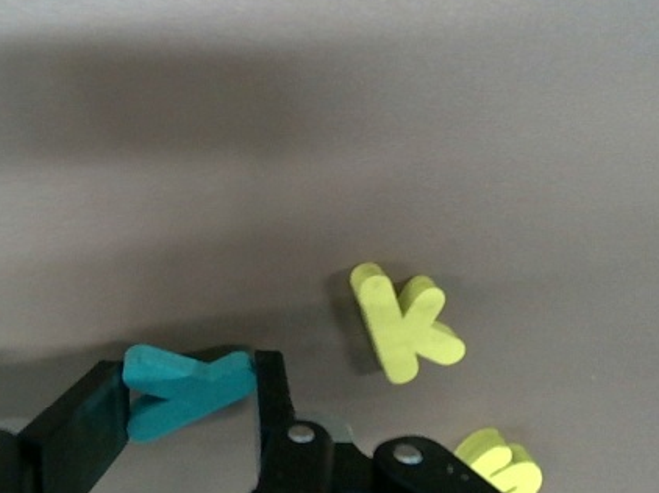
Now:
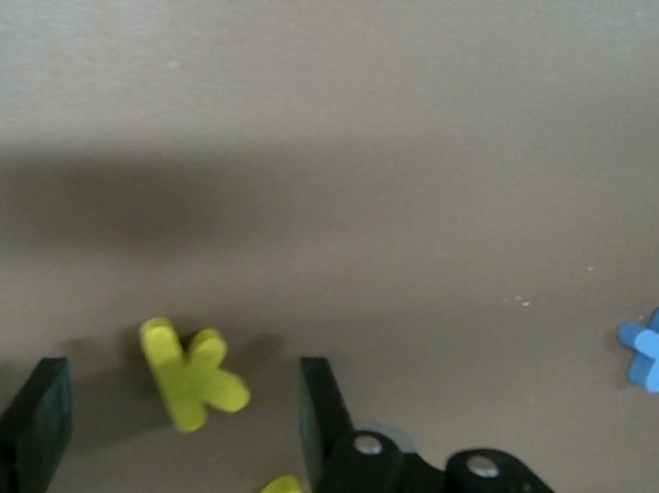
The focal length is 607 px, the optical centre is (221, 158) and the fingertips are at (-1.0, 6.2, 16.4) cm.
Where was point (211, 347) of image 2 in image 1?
[429, 298]
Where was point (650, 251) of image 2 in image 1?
out of view
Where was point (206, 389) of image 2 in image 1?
[421, 341]
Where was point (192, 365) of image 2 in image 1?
[408, 317]
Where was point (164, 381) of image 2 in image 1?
[377, 331]
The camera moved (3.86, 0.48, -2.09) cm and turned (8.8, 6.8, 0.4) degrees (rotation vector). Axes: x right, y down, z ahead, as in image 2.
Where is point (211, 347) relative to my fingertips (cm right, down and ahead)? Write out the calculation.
In image 1: (429, 298)
Lens distortion: small
Corrected for the turn = (429, 298) rotated by (-8.8, -6.8, -0.4) degrees = (360, 393)
Disparity in x = 360 − 211 = 149 px
Pixels from centre = 360 − 221 = 139 px
Depth = (focal length × move right − pixels from centre × move ahead) ÷ disparity = (607 × 3.86 − 139 × (-2.09)) ÷ 149 = (2343.02 − (-290.51)) ÷ 149 = 2633.53 ÷ 149 = 17.7 cm
Right of the camera = (x − centre x) × depth ÷ focal length = (211 − 221) × 17.7 ÷ 607 = -0.3 cm
Down from the camera = (y − centre y) × depth ÷ focal length = (347 − 158) × 17.7 ÷ 607 = 5.5 cm
Offset = (right, down, depth) − fingertips = (-0.3, 5.5, 17.7) − (-1.0, 6.2, 16.4) = (0.7, -0.7, 1.3) cm
Between the fingers? maybe
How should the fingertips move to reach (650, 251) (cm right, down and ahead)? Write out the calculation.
In image 1: out of view, so can't triangulate
Depth by eye ≈ 21.3 cm
Right of the camera ≈ 15.2 cm
Down from the camera ≈ 3.3 cm
Offset = (right, down, depth) − fingertips = (15.2, 3.3, 21.3) − (-1.0, 6.2, 16.4) = (16.2, -2.9, 4.9) cm
Between the fingers? no
